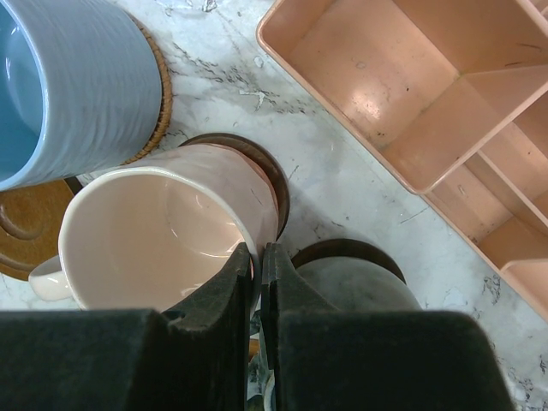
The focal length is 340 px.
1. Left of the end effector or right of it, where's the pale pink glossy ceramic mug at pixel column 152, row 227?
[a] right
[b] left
[b]
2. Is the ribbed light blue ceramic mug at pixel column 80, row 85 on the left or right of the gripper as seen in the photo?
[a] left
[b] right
[a]
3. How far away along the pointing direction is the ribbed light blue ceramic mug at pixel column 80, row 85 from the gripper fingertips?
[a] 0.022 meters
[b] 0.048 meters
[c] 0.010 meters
[b]
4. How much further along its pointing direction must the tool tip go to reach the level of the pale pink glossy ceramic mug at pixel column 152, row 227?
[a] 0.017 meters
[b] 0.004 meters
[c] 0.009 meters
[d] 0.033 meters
[d]
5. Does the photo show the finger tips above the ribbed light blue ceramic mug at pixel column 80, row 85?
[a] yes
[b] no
[b]
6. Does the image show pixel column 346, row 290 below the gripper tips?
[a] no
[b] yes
[b]
